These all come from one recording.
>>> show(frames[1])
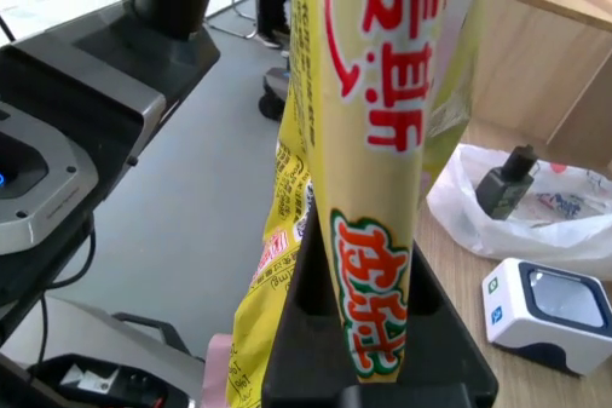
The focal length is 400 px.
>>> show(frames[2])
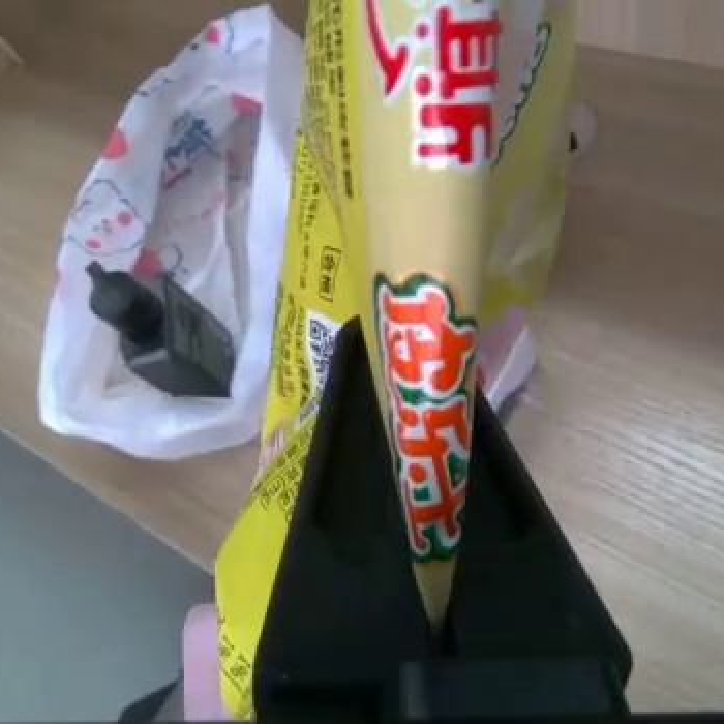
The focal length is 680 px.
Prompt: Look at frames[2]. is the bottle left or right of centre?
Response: left

